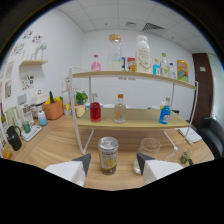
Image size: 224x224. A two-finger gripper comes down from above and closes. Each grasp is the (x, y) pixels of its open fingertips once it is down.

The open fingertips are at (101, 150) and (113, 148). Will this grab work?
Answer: No

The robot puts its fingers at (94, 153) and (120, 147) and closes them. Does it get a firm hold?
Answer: Yes

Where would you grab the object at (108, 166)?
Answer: [[95, 150], [121, 150]]

